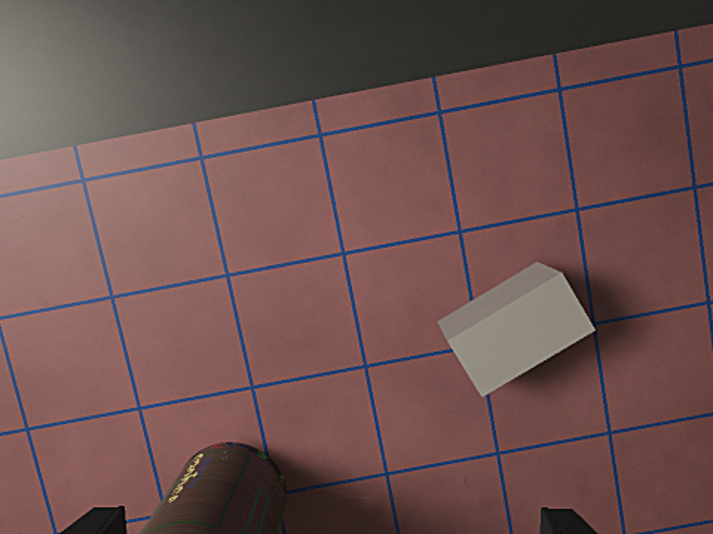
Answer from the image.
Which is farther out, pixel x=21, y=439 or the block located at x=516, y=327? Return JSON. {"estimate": "pixel x=21, y=439"}
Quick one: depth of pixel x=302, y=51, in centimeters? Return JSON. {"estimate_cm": 27.7}
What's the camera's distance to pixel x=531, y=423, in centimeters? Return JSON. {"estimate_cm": 29.5}
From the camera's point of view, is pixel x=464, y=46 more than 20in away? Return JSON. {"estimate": false}
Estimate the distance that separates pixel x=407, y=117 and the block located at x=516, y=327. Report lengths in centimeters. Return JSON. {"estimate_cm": 10.5}
